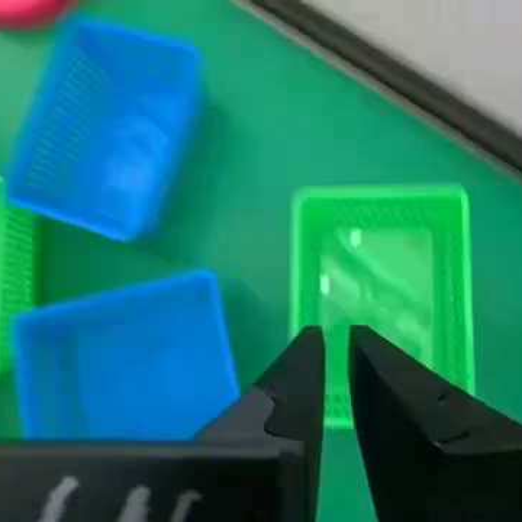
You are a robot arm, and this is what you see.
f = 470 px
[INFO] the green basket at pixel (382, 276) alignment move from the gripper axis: right 58 millimeters; down 77 millimeters
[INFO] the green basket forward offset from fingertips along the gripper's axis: 234 millimeters
